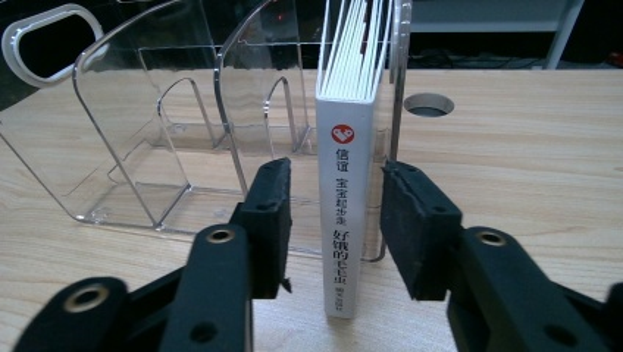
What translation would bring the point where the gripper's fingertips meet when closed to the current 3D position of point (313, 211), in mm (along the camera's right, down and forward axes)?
(-7, 20, 119)

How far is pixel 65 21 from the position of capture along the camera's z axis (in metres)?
0.229

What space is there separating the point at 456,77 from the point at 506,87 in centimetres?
5.3

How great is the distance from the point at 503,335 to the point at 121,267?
0.759 ft

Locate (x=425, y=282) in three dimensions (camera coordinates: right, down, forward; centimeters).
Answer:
(2.8, 2.6, 7.9)

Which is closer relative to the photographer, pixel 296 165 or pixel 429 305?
pixel 429 305

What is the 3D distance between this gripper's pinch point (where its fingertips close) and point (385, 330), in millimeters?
98

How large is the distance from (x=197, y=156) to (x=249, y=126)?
14.5cm

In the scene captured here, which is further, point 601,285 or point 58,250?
point 58,250

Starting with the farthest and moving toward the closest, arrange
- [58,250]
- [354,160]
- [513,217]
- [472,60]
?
[472,60] > [58,250] > [513,217] > [354,160]

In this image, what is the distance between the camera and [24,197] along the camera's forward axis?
284mm

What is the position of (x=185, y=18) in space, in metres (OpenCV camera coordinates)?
(-0.095, -0.119, 0.240)

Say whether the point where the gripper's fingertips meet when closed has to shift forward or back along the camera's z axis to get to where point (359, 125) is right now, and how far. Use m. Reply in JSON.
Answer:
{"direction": "back", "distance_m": 0.031}

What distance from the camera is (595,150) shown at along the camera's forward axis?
25.2cm

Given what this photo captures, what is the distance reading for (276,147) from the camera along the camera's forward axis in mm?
296

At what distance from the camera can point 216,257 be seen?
6.4 cm

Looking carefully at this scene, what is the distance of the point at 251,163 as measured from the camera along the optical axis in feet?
0.599

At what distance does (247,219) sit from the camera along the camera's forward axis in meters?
0.076

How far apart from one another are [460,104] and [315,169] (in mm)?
169

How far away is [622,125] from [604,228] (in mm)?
134

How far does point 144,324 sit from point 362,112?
65mm

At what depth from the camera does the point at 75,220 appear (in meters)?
0.255

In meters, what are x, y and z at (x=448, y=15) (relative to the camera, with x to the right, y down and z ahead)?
(0.649, -0.757, 1.494)

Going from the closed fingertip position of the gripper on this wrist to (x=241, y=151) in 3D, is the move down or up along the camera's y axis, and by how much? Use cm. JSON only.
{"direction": "up", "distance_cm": 1.9}

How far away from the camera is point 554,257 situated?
0.188 meters

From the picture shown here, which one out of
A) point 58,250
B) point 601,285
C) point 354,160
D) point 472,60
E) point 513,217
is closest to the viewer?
point 354,160

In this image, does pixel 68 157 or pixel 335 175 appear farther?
pixel 68 157
